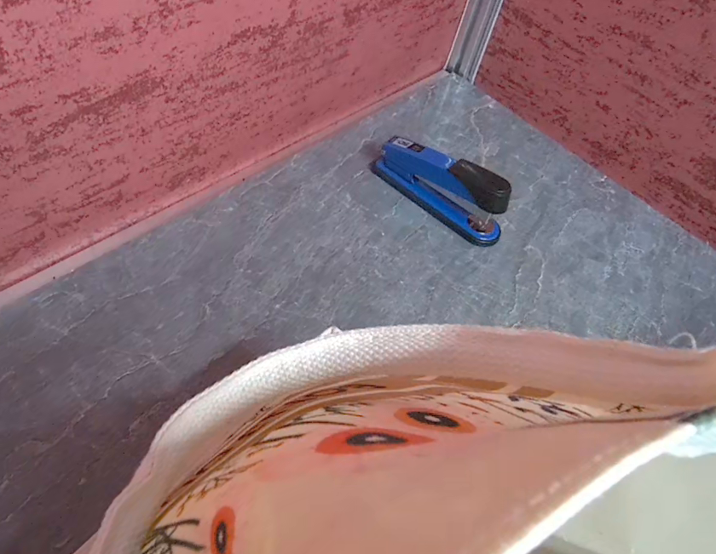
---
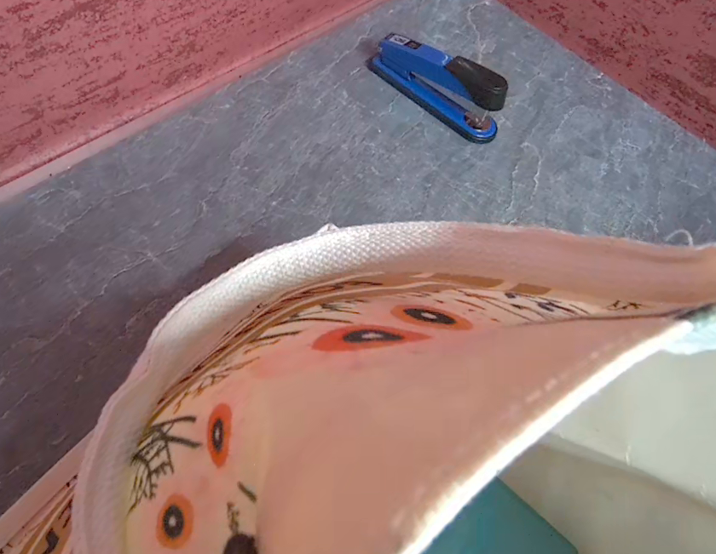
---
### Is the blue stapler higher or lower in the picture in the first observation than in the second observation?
Lower

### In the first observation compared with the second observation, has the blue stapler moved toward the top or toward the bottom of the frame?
Toward the bottom

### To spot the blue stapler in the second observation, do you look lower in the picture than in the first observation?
No

